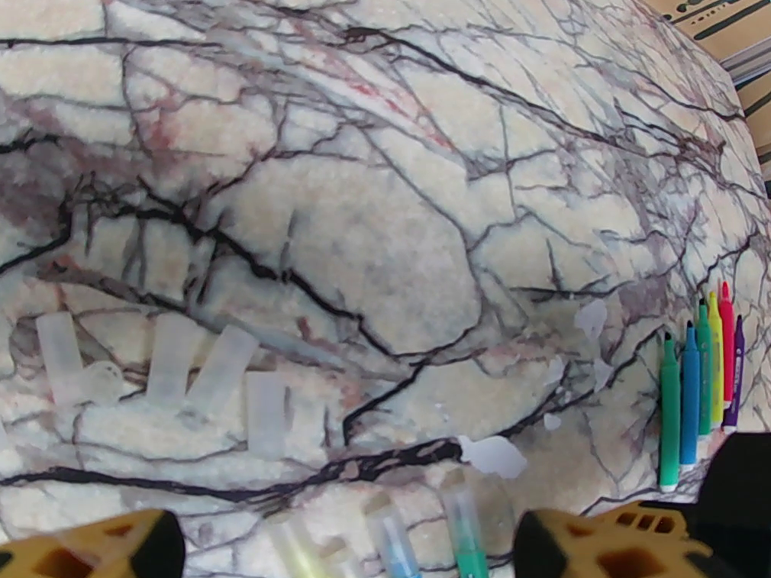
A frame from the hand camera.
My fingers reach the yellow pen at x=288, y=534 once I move 0.7 inches to the left, 3.9 inches down and 2.6 inches forward.
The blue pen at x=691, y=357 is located 14.6 inches from the end effector's fingertips.
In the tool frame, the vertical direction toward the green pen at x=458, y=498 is down.
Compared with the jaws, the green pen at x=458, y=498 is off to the right.
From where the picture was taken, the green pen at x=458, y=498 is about 9.3 inches away.
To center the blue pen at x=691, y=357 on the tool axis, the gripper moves 11.3 inches to the right and 4.7 inches down.
